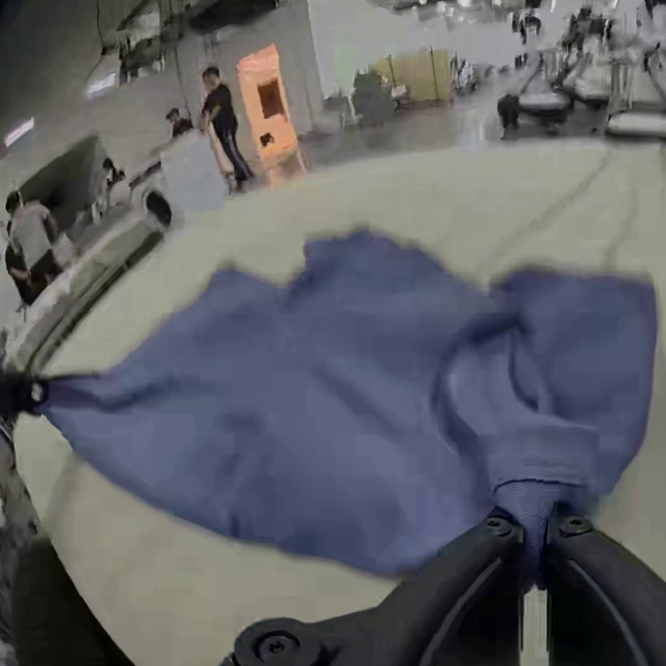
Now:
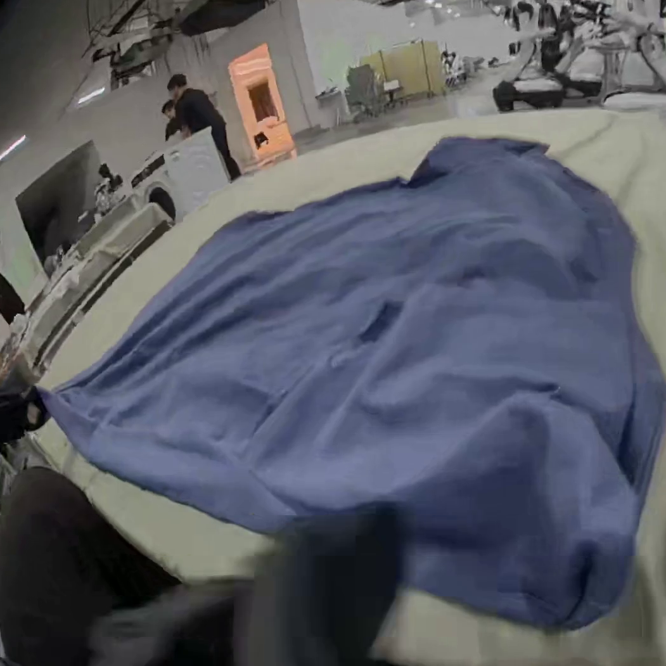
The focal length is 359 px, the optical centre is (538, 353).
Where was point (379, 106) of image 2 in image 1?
[385, 112]
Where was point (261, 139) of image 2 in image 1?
[267, 139]
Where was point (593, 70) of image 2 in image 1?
[600, 85]
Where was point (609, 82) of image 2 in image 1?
[616, 98]
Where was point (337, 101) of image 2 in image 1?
[343, 105]
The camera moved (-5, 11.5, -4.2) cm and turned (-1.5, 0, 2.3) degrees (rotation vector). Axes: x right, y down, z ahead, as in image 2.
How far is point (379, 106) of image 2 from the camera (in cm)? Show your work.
In image 1: (385, 112)
Lens distortion: too large to triangulate
Estimated depth ≈ 528.9 cm
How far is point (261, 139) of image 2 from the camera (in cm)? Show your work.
In image 1: (267, 139)
Lens distortion: too large to triangulate
Estimated depth ≈ 506.6 cm
